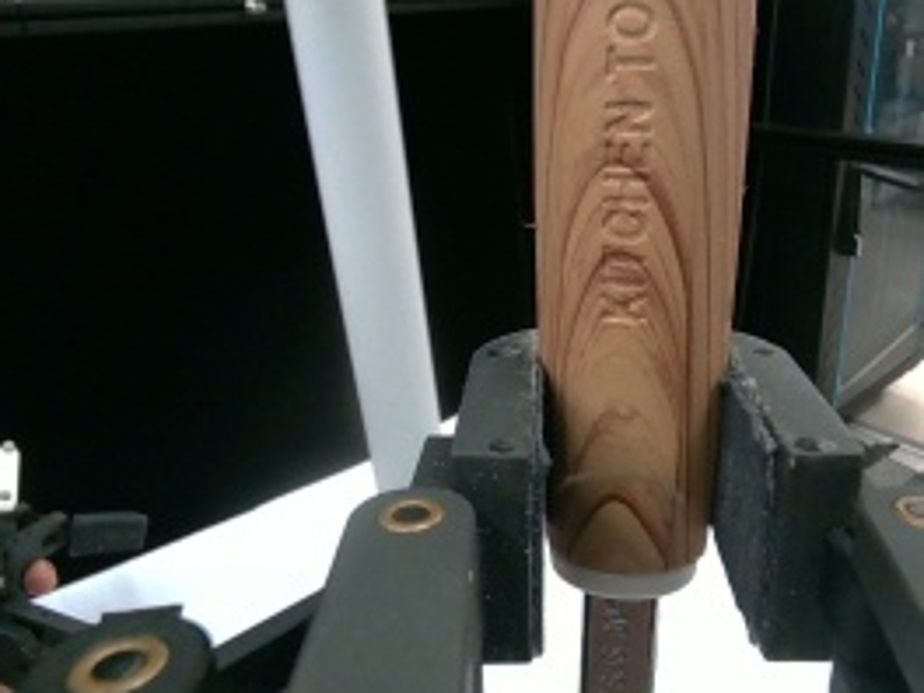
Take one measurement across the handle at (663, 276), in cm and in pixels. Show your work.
Real size ≈ 2.3 cm
Endpoints: (537, 276), (733, 276)
Apparent size = 733 - 537 = 196 px
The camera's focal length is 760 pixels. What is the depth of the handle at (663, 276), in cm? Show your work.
Distance = focal length × real size / apparent size = 760 × 2.3 / 196 = 8.9 cm
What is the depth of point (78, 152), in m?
0.962
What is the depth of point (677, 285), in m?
0.086
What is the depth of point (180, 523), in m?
1.205
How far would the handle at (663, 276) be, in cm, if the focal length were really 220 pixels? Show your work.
Distance = focal length × real size / apparent size = 220 × 2.3 / 196 = 2.6 cm
